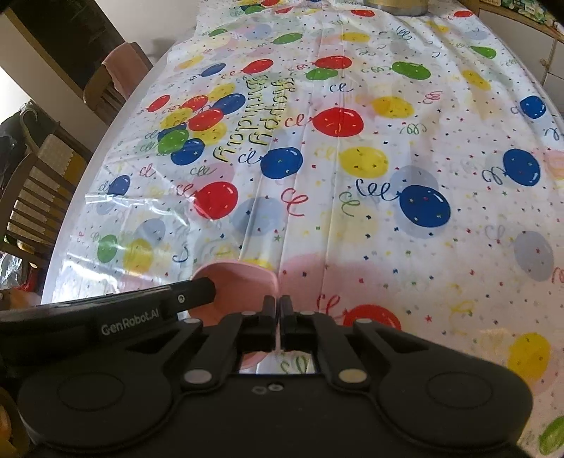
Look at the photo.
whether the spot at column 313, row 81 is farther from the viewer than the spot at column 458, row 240 yes
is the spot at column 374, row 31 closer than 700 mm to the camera yes
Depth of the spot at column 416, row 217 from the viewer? about 187 mm
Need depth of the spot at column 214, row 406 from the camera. about 47 mm
